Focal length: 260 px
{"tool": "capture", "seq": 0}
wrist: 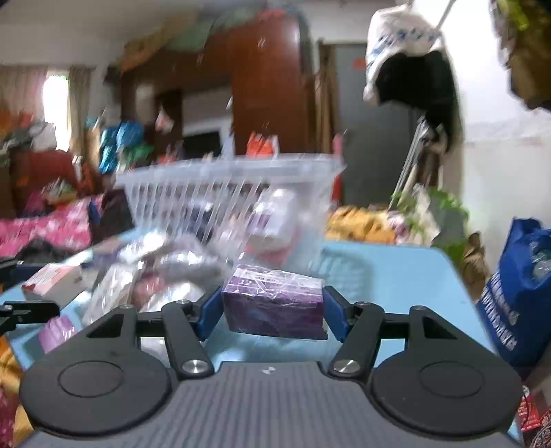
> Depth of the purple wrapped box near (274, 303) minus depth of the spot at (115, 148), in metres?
Approx. -2.74 m
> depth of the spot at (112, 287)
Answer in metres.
Approx. 0.18 m
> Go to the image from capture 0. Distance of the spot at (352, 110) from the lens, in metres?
Approx. 2.43 m
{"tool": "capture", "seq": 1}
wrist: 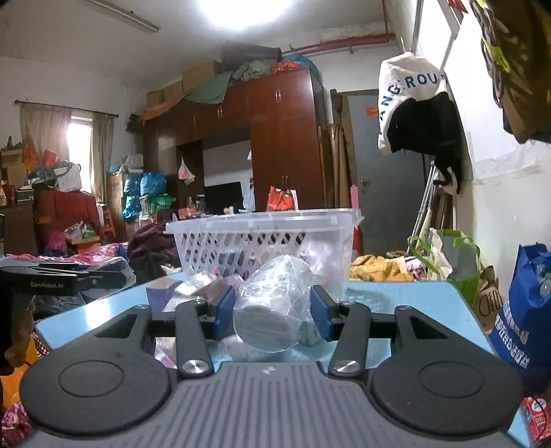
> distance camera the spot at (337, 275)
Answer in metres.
Approx. 0.30 m
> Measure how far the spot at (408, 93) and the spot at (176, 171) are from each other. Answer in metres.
Approx. 3.00 m
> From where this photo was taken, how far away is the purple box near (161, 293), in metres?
Approx. 0.30 m
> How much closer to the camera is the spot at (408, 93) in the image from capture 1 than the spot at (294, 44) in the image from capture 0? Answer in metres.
0.98 m
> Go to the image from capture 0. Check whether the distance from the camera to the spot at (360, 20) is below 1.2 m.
Nope
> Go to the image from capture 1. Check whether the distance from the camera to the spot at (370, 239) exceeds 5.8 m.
Nope
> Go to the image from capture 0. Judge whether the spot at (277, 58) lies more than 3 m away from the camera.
Nope
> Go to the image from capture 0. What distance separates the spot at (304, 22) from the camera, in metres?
Approx. 2.31 m
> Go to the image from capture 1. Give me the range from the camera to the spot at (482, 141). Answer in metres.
Approx. 0.80 m
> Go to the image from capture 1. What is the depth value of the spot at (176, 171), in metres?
Approx. 3.30 m
